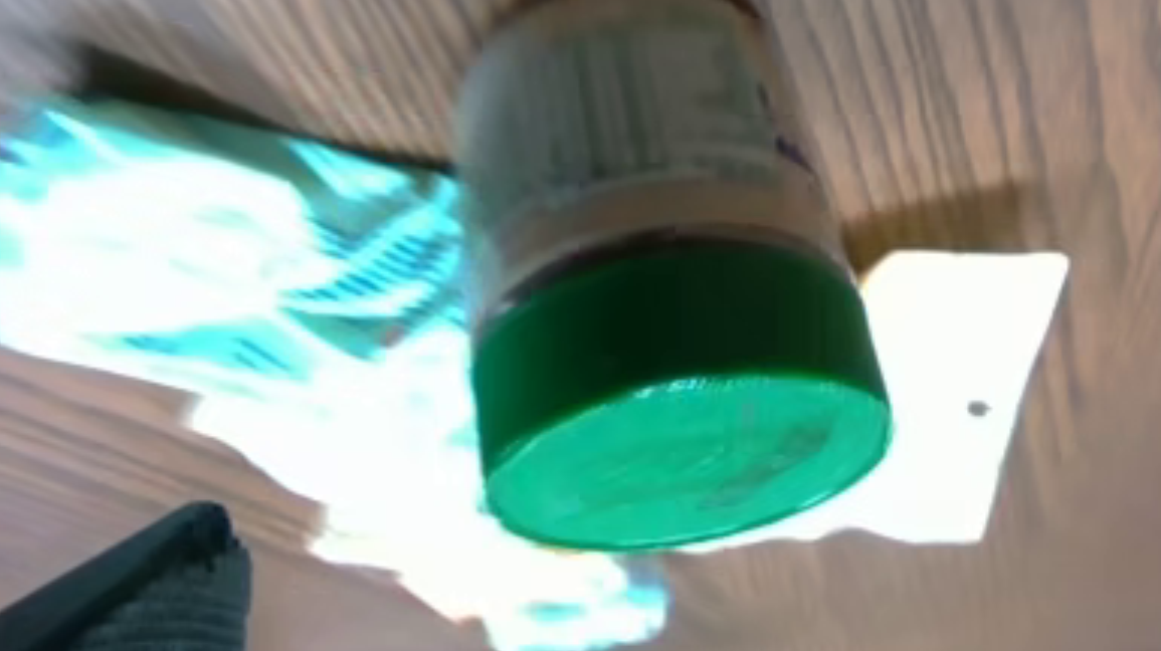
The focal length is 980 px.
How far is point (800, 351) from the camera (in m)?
0.137
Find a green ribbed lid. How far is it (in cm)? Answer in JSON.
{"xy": [680, 384], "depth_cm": 13.1}
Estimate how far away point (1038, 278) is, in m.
0.253
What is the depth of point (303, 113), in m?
0.193
